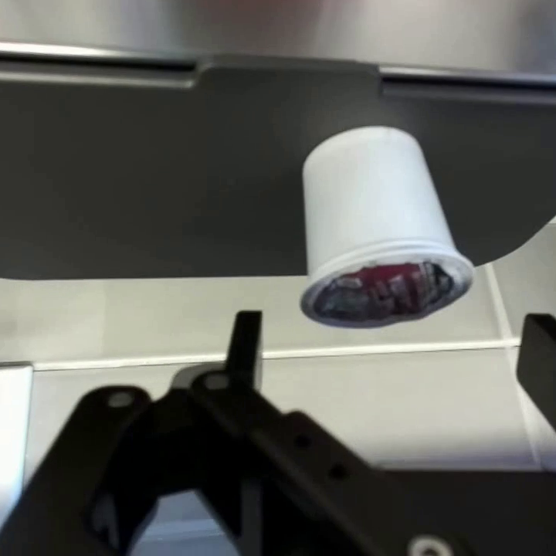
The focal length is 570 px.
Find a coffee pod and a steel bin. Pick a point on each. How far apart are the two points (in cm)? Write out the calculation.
Coffee pod: at (373, 198), depth ≈ 14.8 cm
Steel bin: at (96, 177), depth ≈ 16.8 cm
Offset across the image ≈ 8.0 cm
Depth offset = 16.8 − 14.8 = 2.0 cm
Straight-line distance = √(offset across the image² + depth offset²) = √(8.0² + 2.0²) = 8.2 cm
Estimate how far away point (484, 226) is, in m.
0.22
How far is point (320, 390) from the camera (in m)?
0.38
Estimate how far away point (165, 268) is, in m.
0.23
